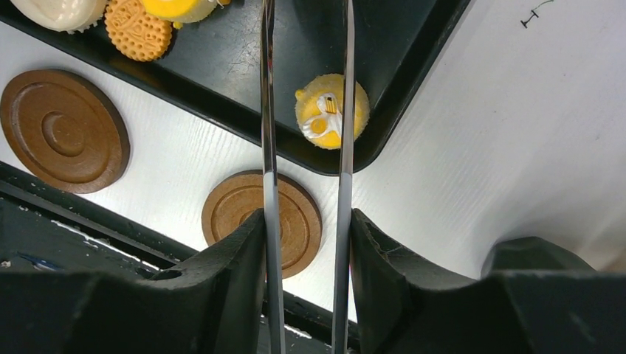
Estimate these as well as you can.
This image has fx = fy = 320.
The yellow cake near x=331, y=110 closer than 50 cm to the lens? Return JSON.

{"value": true}

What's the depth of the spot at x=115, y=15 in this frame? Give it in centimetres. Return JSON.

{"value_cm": 22.7}

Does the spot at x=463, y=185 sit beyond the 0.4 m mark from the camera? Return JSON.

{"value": false}

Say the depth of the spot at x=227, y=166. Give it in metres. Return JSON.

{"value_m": 0.277}

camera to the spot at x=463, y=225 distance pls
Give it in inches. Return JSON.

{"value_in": 10.7}

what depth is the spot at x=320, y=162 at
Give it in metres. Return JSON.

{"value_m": 0.245}

